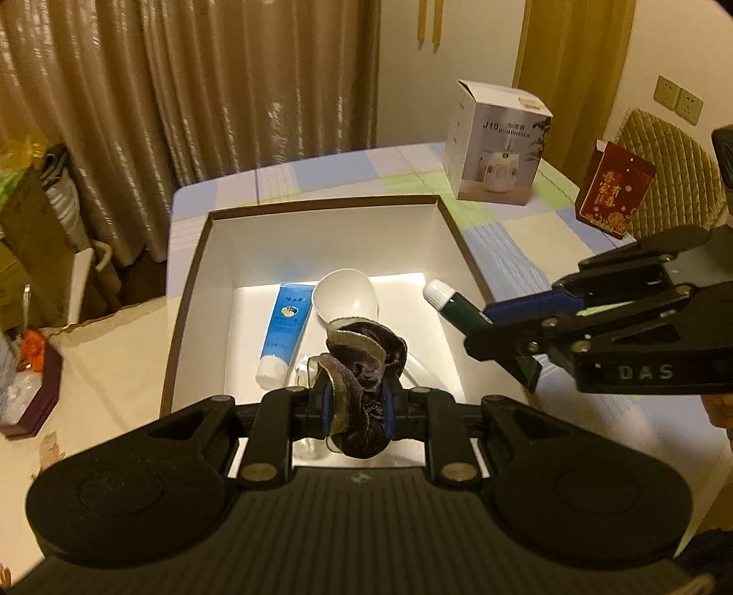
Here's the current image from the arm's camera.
**is the brown-rimmed white box @ 447,222 behind the red card @ 612,190 depth-wise
Answer in JSON.**
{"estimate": false}

**Which is closer: the white plastic spoon @ 346,293, the white humidifier carton @ 500,147? Answer in JSON.**
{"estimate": "white plastic spoon"}

**Does the checked tablecloth @ 527,247 or the spot at 270,143 sit farther from the camera? Answer in JSON.**
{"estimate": "spot at 270,143"}

**How far is the blue tube @ 282,327 from me, looking through this camera? Give it in mm. Answer in JSON.**
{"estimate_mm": 349}

**Judging from the image, how far is the white humidifier carton @ 500,147 from the dark velvet scrunchie @ 367,366? Give it in mm. Answer in JSON.**
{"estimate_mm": 471}

**distance from camera to the dark velvet scrunchie @ 367,366? Give it in mm. Answer in JSON.**
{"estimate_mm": 146}

**If I drew a straight line from the checked tablecloth @ 527,247 to the blue tube @ 282,327, how long would it be? Give it in mm. Answer in JSON.**
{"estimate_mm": 380}

